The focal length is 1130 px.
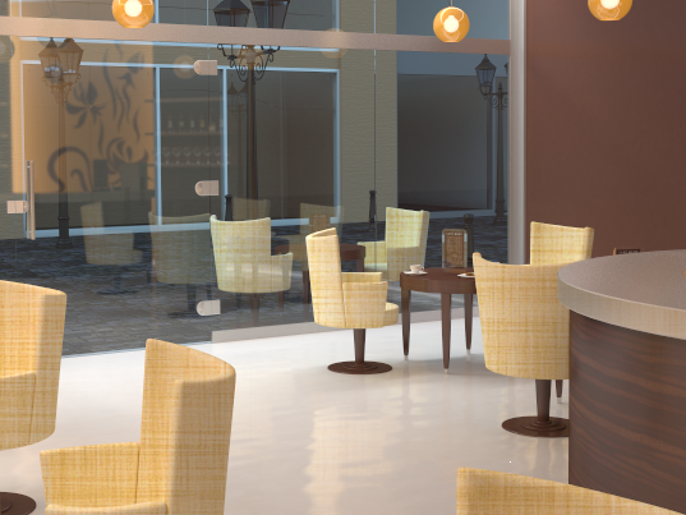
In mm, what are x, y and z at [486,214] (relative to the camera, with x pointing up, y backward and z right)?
(419, -10907, 1364)

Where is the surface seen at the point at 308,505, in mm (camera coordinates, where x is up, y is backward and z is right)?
(-1138, -5274, -161)

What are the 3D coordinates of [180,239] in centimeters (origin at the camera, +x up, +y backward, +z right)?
(15, -927, -134)

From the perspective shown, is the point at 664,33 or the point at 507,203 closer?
the point at 664,33

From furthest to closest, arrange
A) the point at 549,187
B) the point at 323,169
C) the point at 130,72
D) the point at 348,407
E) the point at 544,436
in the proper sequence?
the point at 549,187
the point at 323,169
the point at 130,72
the point at 348,407
the point at 544,436

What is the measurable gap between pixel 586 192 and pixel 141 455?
7277 millimetres

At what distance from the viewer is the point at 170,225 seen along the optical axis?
9.21 metres

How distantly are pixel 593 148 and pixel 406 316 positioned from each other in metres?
2.71

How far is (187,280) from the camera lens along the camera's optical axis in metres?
9.33

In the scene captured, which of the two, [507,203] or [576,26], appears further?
[507,203]

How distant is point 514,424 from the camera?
6.74m

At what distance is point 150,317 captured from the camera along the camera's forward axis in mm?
9182

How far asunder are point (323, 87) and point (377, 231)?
1.40 meters

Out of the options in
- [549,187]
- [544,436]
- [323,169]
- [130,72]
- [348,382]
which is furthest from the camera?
[549,187]

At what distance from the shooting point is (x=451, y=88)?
10.6 metres

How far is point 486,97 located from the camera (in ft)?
35.4

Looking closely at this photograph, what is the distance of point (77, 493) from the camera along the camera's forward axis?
12.1 ft

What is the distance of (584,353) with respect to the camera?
453cm

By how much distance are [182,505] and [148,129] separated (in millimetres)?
6214

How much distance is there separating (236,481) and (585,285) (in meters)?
2.12

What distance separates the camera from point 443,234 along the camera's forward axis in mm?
8629

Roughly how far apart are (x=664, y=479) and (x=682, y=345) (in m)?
0.49

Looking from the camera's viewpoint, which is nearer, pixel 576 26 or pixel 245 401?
pixel 245 401
